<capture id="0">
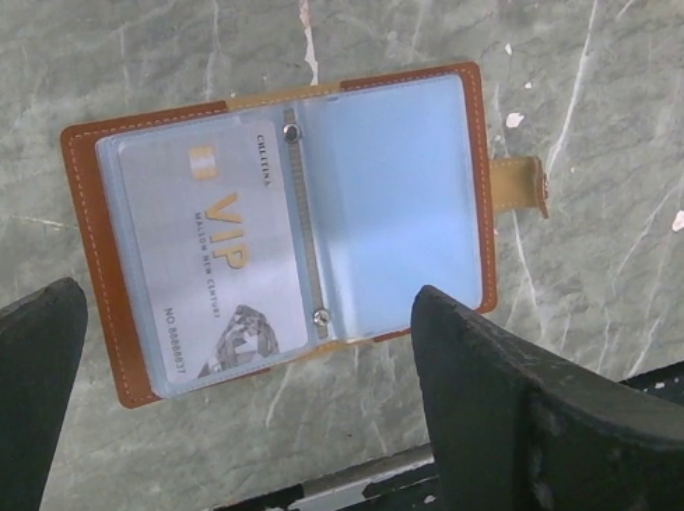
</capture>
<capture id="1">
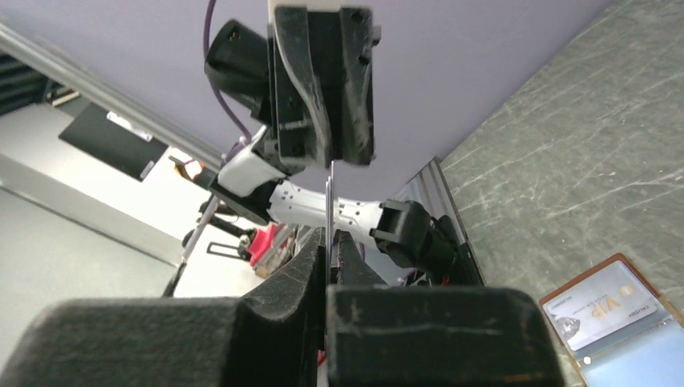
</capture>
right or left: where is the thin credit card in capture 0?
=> Left
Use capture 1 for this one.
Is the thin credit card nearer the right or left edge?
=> Right
